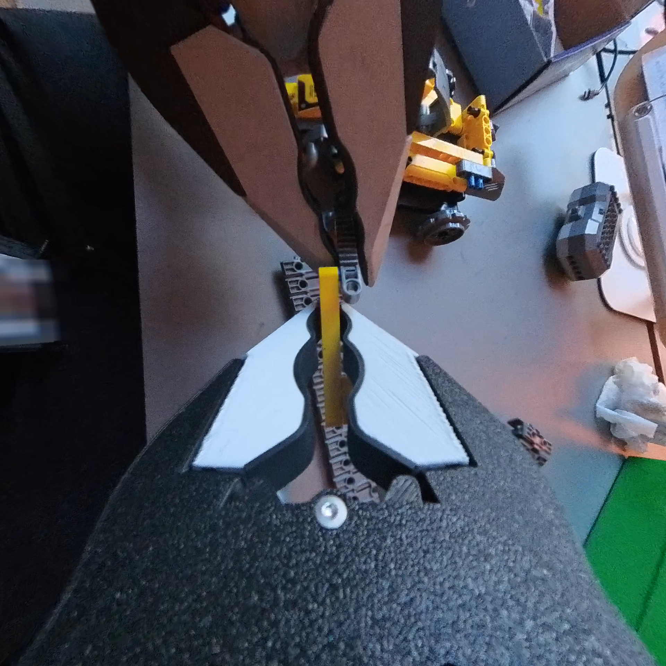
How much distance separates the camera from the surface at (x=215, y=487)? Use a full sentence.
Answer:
The distance from the camera to the surface at (x=215, y=487) is 5.9 cm.
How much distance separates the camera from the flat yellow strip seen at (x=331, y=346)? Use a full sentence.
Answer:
The distance from the camera to the flat yellow strip seen at (x=331, y=346) is 11.7 cm.
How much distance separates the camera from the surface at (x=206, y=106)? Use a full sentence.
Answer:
The distance from the camera to the surface at (x=206, y=106) is 8.5 cm.
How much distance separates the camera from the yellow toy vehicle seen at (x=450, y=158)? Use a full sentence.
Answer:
The distance from the camera to the yellow toy vehicle seen at (x=450, y=158) is 19.0 cm.
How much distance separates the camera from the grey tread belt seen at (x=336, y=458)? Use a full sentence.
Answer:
The distance from the camera to the grey tread belt seen at (x=336, y=458) is 18.1 cm.
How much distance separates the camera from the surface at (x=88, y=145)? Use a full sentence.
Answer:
The distance from the camera to the surface at (x=88, y=145) is 22.0 cm.
